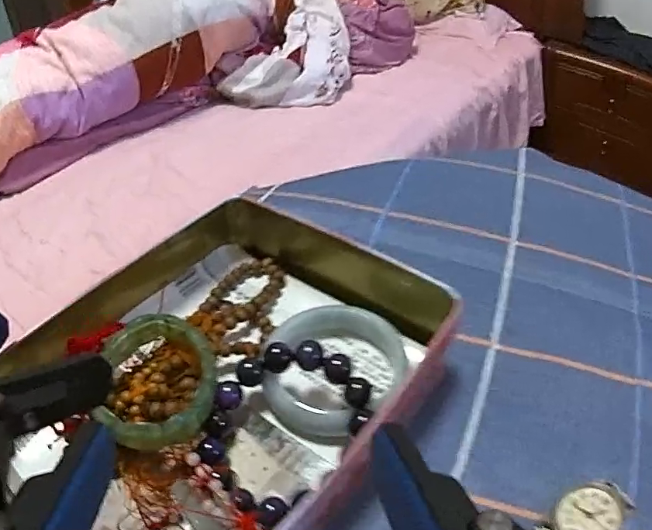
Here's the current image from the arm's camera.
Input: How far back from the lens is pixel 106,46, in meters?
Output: 0.773 m.
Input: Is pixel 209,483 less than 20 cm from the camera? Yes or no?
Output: Yes.
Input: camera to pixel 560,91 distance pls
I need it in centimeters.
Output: 140.3 cm.
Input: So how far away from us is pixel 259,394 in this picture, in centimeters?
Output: 22.0 cm.
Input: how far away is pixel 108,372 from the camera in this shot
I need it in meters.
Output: 0.137 m.
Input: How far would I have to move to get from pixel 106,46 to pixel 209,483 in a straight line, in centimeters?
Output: 87.1 cm.
